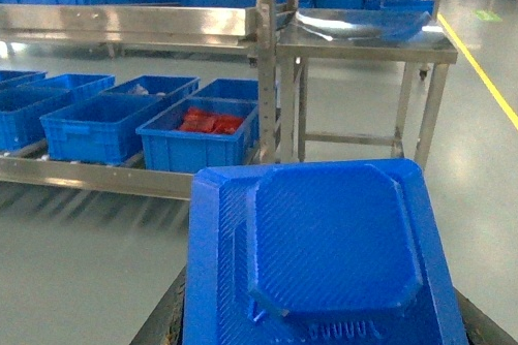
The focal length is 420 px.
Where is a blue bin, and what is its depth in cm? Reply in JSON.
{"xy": [323, 313], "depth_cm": 6.2}
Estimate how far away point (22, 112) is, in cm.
166.0
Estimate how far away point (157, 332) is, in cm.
7.1
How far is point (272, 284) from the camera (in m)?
0.063
